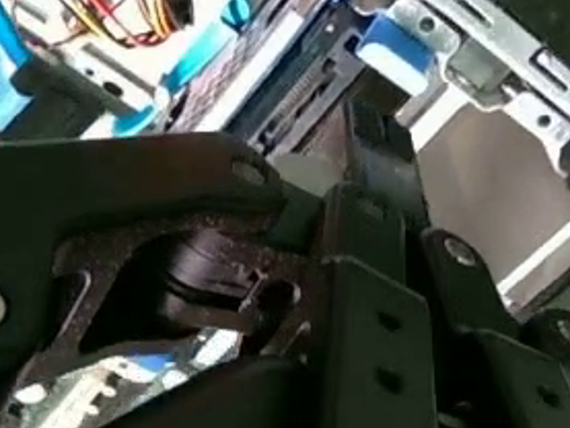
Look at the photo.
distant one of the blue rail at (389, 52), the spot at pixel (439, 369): The blue rail at (389, 52).
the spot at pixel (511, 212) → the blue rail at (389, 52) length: 10.0 cm.
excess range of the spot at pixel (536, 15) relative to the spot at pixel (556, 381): 6.0 cm.
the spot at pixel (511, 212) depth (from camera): 25.2 cm.
